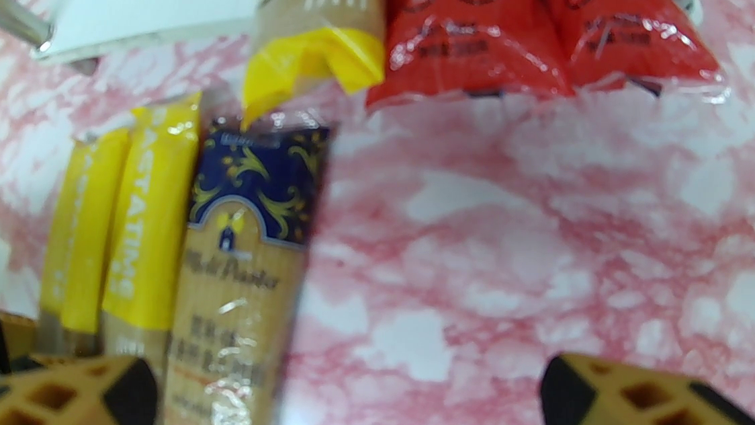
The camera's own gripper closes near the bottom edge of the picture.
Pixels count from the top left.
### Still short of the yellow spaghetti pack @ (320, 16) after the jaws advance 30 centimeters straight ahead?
no

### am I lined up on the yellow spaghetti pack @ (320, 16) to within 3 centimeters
no

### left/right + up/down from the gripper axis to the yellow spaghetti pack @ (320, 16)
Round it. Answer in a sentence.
In the tool frame, pointing the fingers straight at the yellow spaghetti pack @ (320, 16) calls for a shift of 1 centimeter to the left and 6 centimeters up.

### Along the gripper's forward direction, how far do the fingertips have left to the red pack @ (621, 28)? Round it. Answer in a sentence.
Along where the gripper points, the separation between its tips and the red pack @ (621, 28) is 9 centimeters.

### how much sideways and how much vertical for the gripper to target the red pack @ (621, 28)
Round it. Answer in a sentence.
For a straight-on approach to the red pack @ (621, 28), shift the end effector 10 centimeters to the right and 7 centimeters up.

